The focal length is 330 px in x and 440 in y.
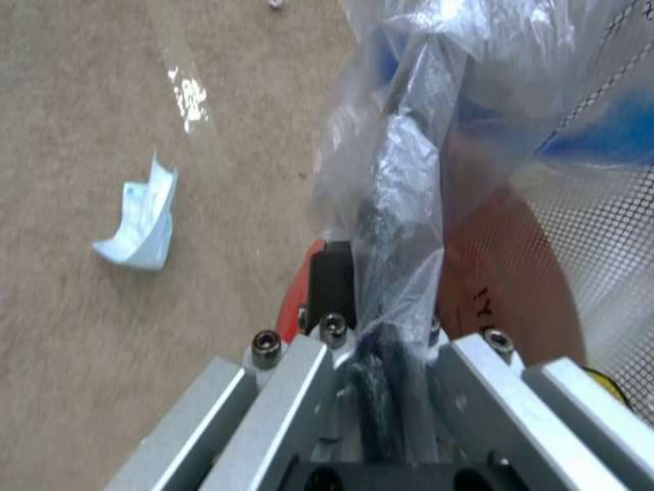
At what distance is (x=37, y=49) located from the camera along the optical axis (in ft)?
1.503

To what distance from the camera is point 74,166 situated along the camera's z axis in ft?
1.407

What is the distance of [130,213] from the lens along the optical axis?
0.422m

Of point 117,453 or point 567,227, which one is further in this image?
point 117,453

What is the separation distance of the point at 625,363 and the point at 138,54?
1.983 feet

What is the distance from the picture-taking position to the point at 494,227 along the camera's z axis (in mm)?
217

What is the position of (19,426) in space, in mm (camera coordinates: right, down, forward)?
(-324, 142, 348)

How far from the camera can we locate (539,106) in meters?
0.137

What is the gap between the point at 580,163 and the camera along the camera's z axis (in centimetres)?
18.8

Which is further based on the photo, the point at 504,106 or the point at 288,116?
the point at 288,116

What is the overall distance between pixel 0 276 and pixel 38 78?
0.209 m

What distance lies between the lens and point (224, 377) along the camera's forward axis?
0.080 m

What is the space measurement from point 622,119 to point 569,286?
0.075 meters

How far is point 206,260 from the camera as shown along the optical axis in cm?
43.7

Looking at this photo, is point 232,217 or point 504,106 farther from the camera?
point 232,217

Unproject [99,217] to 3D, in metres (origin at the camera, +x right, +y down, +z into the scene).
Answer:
(-0.290, -0.028, 0.419)

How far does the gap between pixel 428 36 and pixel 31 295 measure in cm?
47.3

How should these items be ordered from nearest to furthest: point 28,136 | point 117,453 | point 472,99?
point 472,99 < point 117,453 < point 28,136

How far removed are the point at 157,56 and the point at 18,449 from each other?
1.339 ft

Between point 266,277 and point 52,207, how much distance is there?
0.272 metres

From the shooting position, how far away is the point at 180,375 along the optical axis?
1.295 ft

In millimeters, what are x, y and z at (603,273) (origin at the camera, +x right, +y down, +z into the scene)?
(160, 12, 191)

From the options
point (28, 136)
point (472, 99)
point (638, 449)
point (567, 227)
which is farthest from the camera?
point (28, 136)
